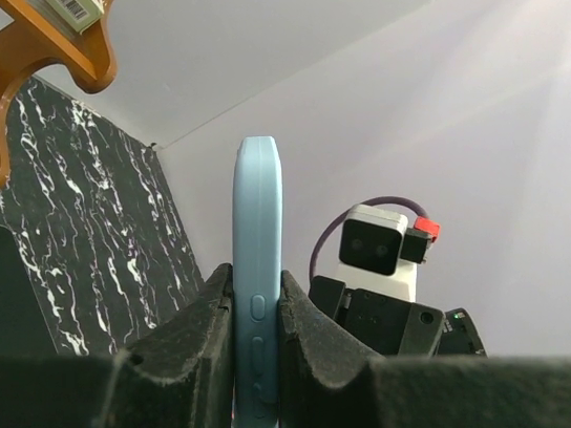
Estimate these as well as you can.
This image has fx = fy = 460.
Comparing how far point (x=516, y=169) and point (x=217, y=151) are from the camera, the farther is point (x=217, y=151).
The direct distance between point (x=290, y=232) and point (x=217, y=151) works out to 235 millimeters.
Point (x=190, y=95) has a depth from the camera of 860 millimeters.
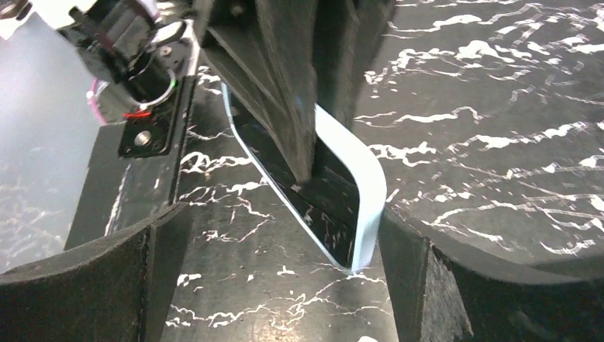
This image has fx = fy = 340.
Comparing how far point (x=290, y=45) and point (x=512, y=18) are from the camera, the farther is point (x=512, y=18).
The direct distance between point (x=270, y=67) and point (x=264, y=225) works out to 230 millimeters.
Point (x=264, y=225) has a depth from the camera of 343 millimeters.
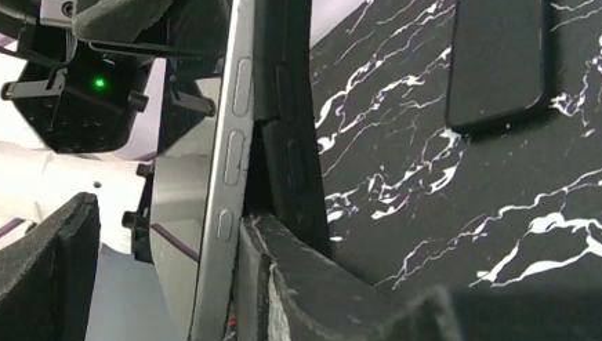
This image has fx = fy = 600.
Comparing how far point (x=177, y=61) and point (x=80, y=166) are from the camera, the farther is point (x=80, y=166).
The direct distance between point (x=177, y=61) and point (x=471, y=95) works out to 346 millimeters.
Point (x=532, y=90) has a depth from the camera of 438 millimeters.
